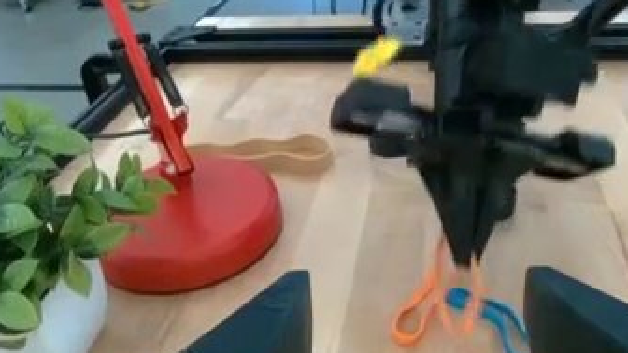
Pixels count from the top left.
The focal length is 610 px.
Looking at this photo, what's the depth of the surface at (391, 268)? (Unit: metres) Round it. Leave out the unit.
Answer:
0.43
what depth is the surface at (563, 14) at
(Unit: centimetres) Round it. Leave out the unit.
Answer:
80
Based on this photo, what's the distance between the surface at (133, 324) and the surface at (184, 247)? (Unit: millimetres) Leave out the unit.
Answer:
60
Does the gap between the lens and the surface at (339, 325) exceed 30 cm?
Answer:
Yes.
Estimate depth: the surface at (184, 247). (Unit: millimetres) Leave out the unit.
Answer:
431
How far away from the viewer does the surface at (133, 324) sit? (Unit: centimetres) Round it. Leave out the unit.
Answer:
41
